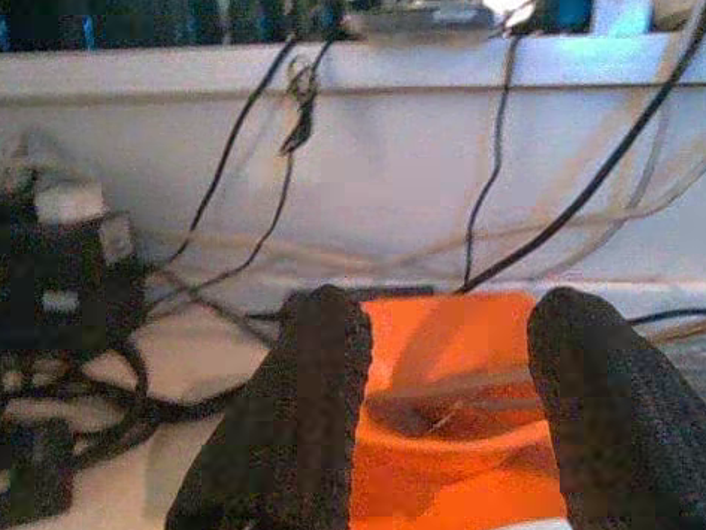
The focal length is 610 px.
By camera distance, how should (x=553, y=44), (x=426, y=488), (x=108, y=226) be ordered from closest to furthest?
(x=426, y=488) → (x=553, y=44) → (x=108, y=226)

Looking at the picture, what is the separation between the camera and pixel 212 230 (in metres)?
0.564

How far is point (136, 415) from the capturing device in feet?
1.304

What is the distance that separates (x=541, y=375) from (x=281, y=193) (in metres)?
0.462

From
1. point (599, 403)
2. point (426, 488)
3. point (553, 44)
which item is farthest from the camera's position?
point (553, 44)

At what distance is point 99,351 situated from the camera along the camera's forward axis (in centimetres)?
47.6

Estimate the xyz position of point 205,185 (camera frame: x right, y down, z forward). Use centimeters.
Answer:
(-13.2, -7.0, 55.4)

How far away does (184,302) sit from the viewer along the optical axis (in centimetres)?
56.7

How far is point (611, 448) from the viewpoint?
0.217ft

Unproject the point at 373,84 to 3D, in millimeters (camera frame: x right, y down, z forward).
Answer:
(17, -142, 479)

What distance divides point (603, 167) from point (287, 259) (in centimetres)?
27.9

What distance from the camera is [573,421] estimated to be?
0.250ft

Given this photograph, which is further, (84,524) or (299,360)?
(84,524)

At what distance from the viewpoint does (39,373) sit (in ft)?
1.503

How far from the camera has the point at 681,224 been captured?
473mm

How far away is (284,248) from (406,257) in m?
0.110

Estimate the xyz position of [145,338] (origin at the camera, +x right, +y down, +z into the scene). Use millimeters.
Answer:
(-179, 64, 534)

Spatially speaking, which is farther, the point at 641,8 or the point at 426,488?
the point at 641,8

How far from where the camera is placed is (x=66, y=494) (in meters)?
0.337

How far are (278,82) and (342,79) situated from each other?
0.053 metres

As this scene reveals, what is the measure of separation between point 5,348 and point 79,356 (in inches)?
2.37

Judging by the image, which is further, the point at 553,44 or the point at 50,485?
the point at 553,44

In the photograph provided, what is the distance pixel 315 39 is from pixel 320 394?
0.451 metres
